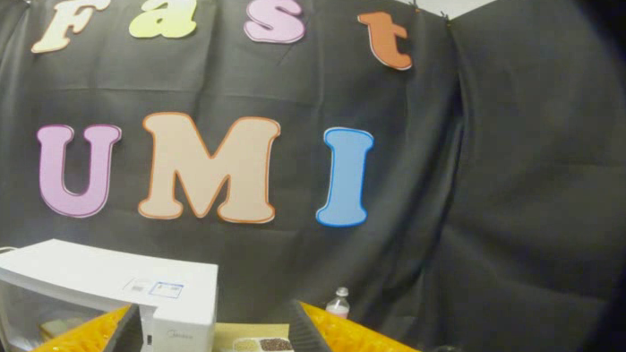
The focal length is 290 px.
- pixel <344, 98> z distance from camera: 85 cm.
- pixel <286, 157>/the microwave at <139, 284> farther from lens: Pixel <286, 157>.
- estimated 3D distance, pixel <344, 98> to the microwave at <139, 284>: 77 cm.
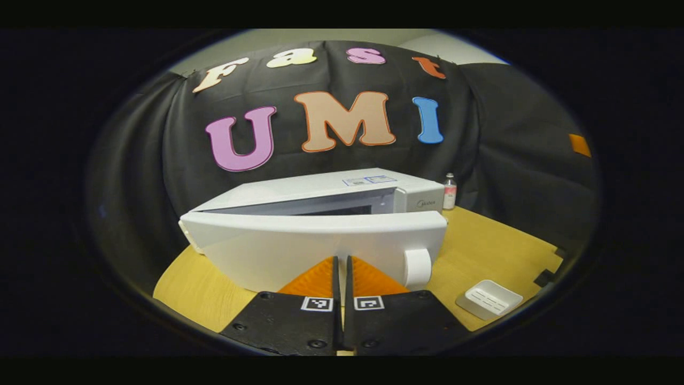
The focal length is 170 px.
- pixel <412, 271> z distance from camera: 13 cm.
- the cylindrical white knob at <417, 268>/pixel <321, 208> farther from lens: Pixel <321, 208>.
- estimated 3D distance, the microwave oven at <320, 224> to the cylindrical white knob at <417, 268>: 10 cm.
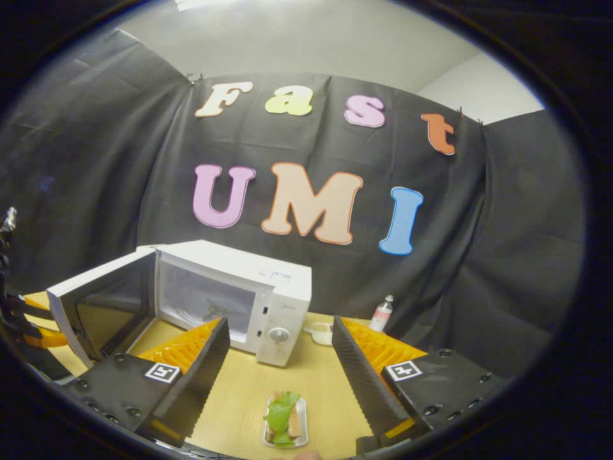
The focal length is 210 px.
- pixel <278, 193> z distance from camera: 81 cm.
- pixel <192, 336>/pixel <246, 88> farther from lens: Pixel <246, 88>.
- estimated 3D distance, pixel <192, 336> to pixel <246, 88>: 120 cm.
